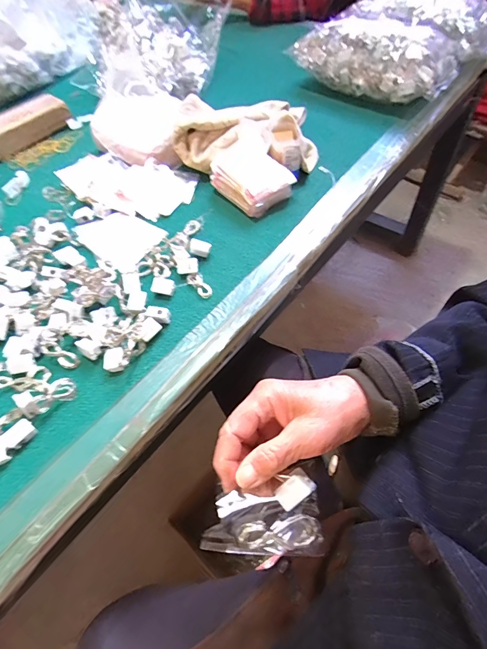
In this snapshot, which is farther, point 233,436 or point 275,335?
point 275,335

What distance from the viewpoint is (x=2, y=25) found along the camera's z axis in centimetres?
80.9

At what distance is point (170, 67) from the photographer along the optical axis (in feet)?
2.561

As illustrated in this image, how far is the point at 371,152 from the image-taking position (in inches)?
25.65

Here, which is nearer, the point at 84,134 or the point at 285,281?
the point at 285,281

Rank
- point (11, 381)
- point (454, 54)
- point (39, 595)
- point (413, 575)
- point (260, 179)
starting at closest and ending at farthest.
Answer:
point (413, 575), point (11, 381), point (260, 179), point (454, 54), point (39, 595)

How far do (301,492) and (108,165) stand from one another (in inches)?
24.49

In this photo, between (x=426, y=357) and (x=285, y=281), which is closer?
(x=426, y=357)

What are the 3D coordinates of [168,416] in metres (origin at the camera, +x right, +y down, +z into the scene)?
(-0.085, 0.105, 0.398)

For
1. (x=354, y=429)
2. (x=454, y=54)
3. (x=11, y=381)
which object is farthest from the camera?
(x=454, y=54)

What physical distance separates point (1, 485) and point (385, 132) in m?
0.774

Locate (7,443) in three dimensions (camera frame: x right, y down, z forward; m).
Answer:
(-0.250, 0.127, 0.373)

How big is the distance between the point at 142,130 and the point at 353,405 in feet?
2.035

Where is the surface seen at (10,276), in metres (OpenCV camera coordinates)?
(-0.330, -0.066, 0.509)

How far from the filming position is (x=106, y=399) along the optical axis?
0.405 m

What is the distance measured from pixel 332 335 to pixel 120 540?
2.545 ft

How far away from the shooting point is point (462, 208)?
1.328 meters

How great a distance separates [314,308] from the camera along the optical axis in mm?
1143

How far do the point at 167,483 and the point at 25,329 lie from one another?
53.5 centimetres

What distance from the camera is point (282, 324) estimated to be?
1.085m

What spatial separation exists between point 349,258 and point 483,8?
2.298ft

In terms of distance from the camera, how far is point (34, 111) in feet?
2.431

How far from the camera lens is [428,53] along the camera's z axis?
2.030 ft
